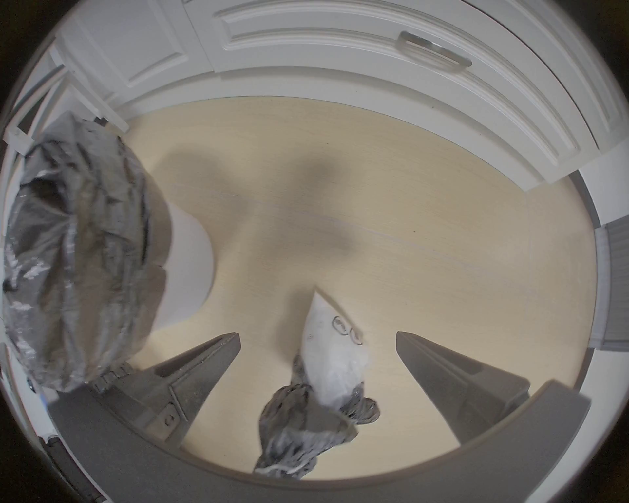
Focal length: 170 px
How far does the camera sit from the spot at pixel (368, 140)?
Roughly 26.3 centimetres
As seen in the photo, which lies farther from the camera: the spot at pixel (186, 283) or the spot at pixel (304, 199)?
The spot at pixel (304, 199)
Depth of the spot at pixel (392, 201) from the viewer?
Roughly 24.5 centimetres
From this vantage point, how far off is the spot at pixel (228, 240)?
Roughly 24.4 centimetres
